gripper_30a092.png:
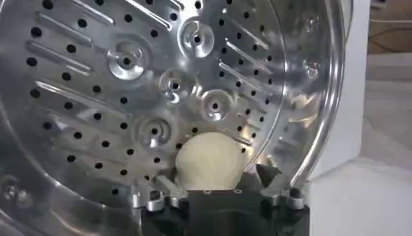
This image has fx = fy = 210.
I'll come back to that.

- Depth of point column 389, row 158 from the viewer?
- around 576 mm
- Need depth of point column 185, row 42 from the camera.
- around 204 mm
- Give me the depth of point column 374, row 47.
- around 1258 mm
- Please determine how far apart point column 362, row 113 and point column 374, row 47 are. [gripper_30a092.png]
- around 983 mm
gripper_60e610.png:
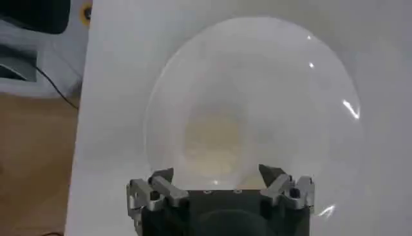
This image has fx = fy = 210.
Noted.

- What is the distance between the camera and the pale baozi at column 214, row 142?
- around 287 mm
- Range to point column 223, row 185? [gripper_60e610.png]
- around 290 mm
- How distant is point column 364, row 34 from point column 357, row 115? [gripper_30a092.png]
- around 209 mm
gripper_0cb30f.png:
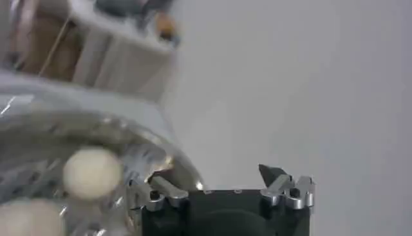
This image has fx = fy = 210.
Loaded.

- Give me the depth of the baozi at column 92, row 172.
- around 260 mm
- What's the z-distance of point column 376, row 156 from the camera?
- around 328 mm
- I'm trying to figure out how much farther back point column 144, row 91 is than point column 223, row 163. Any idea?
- around 378 mm
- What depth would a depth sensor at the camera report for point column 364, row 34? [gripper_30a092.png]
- around 525 mm
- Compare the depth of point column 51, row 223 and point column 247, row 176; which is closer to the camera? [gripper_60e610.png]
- point column 247, row 176
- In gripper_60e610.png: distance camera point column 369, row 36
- around 335 mm
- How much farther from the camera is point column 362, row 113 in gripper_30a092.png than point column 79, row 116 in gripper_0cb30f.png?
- 298 mm
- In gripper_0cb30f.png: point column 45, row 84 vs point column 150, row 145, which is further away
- point column 45, row 84
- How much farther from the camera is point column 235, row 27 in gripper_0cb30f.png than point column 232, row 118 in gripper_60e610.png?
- 310 mm
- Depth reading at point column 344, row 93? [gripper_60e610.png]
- around 321 mm
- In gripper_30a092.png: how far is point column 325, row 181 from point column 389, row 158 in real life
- around 208 mm
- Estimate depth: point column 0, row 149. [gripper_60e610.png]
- around 783 mm
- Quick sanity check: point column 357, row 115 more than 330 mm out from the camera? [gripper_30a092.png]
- yes
